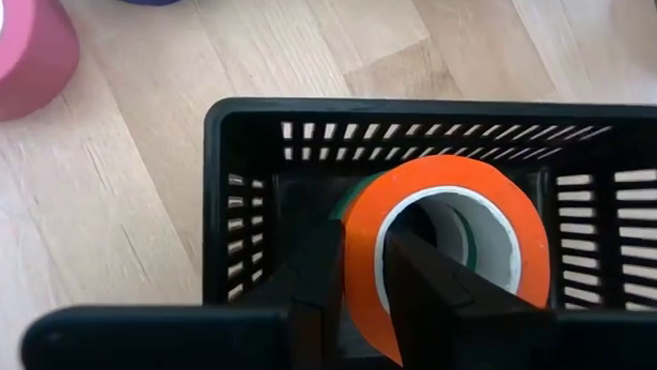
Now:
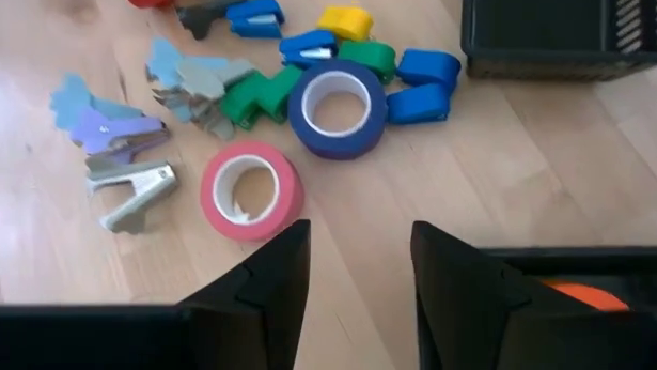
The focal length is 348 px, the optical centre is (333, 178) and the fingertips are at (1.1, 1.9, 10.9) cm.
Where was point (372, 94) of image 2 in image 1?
out of view
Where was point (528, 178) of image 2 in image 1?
[403, 49]
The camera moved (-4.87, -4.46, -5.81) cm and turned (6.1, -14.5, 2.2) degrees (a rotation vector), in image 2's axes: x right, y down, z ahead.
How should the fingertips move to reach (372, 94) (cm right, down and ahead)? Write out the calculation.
Same point in image 1: out of view, so can't triangulate
Depth by eye ~ 21.0 cm
Right of the camera = (x - centre x) * depth / focal length = (372 - 333) * 21.0 / 348 = 2.4 cm
Down from the camera = (y - centre y) * depth / focal length = (94 - 178) * 21.0 / 348 = -5.1 cm
From the fingertips = (right, down, depth) - fingertips = (2.4, -5.1, 21.0) - (1.1, 1.9, 10.9) = (1.3, -7.0, 10.1) cm
Would closing now pinch that exact spot? no
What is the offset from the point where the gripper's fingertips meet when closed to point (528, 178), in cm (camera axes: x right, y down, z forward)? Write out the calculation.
Same point in image 1: (403, 49)
Lens distortion: small
Corrected for the turn = (403, 49) rotated by (-6.1, 14.5, -2.2) degrees = (493, 76)
Parallax in y = 76 - 178 = -102 px
Pixels from centre = 76 - 178 = -102 px
Depth = (focal length * move down - pixels from centre * move ahead) / parallax = (348 * (-4.46) - (-102) * (-5.81)) / (-102) = (-1552.08 - 592.62) / (-102) = -2144.7 / (-102) = 21.0 cm
Right of the camera = (x - centre x) * depth / focal length = (528 - 333) * 21.0 / 348 = 11.8 cm
Down from the camera = (y - centre y) * depth / focal length = (178 - 178) * 21.0 / 348 = 0.0 cm
From the fingertips = (right, down, depth) - fingertips = (11.8, 0.0, 21.0) - (1.1, 1.9, 10.9) = (10.7, -1.9, 10.1) cm
Would closing now pinch that exact spot? no
